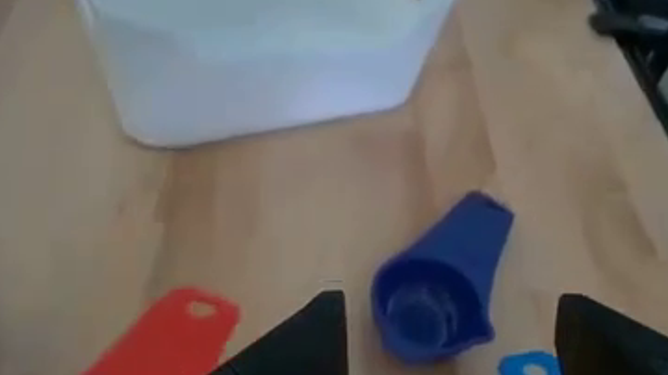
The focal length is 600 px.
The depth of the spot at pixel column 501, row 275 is 12.3 in.
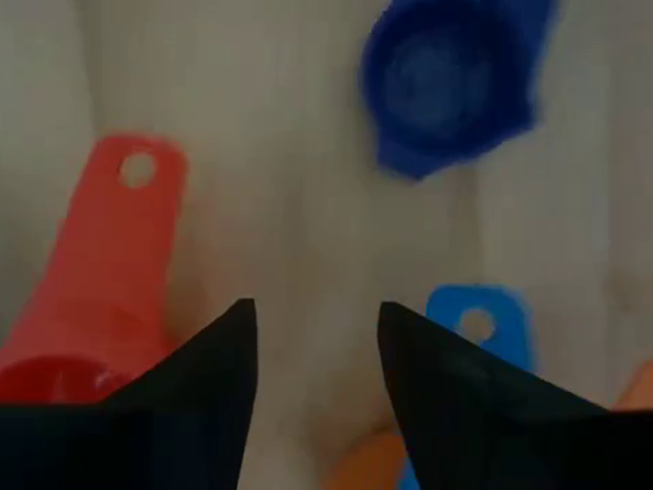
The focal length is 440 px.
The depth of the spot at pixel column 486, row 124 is 5.9 in.
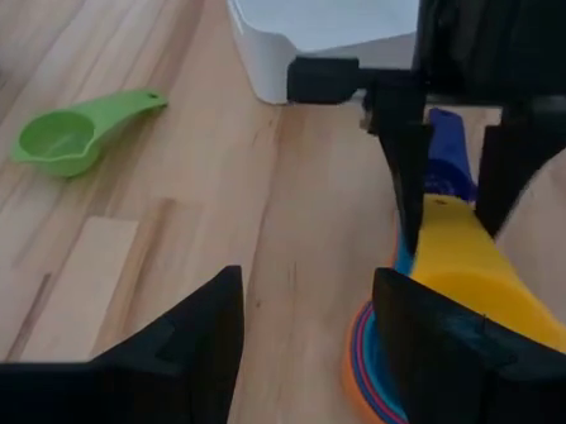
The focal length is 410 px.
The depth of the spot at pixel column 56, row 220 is 12.5 in.
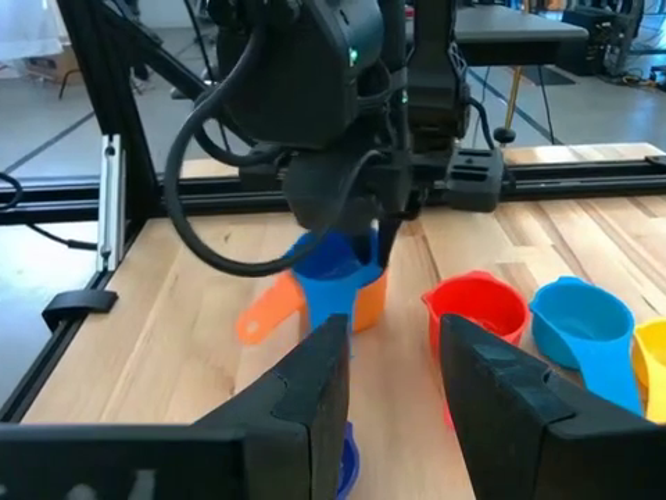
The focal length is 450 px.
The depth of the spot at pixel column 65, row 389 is 13.8 in.
